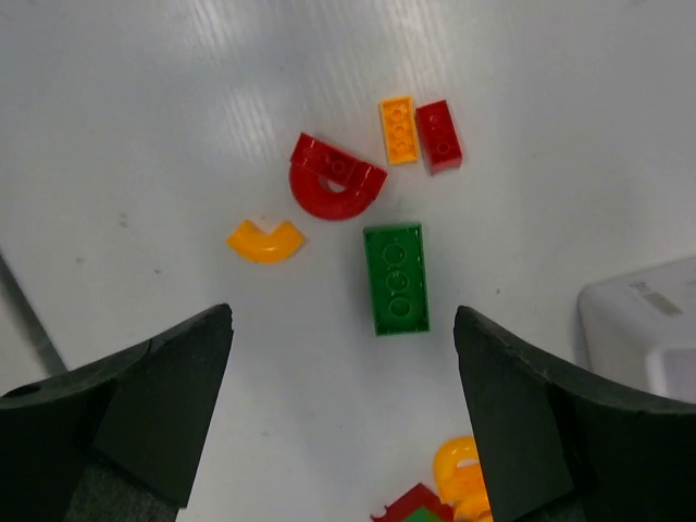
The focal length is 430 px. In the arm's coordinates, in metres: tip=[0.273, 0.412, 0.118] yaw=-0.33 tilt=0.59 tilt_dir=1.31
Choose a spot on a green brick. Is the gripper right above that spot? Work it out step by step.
Green brick: pixel (393, 247)
Going straight down, the gripper lands at: (357, 242)
Offset right in the picture ≈ 0.020 m
Offset up in the picture ≈ 0.000 m
Picture right, in the arm's axes = (cos(yaw), sin(yaw)) = (cos(-0.33), sin(-0.33)) = (0.946, -0.324)
Picture up, in the arm's axes = (-sin(yaw), cos(yaw)) = (0.324, 0.946)
Move = offset right × picture right + offset up × picture up = 0.020 × (0.946, -0.324) + 0.000 × (0.324, 0.946) = (0.019, -0.006) m
Goal = tip + move = (0.273, 0.412) + (0.019, -0.006) = (0.292, 0.406) m
Distance to move = √(0.019² + (-0.006)²) = 0.01992 m
Lined up (within 0.02 m)? 0.01992 < 0.02, so yes
